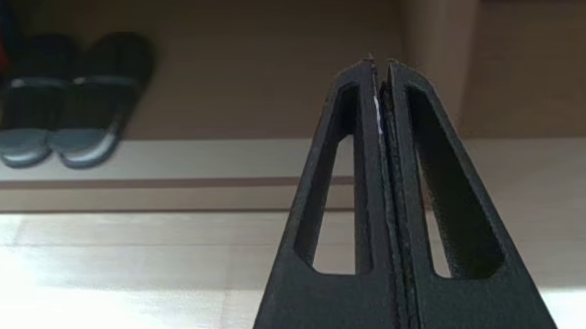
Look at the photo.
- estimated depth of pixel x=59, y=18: 115 centimeters
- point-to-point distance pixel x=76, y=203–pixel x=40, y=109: 15 centimeters
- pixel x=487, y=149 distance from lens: 99 centimeters
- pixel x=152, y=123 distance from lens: 97 centimeters
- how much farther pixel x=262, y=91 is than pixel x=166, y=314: 16 centimeters
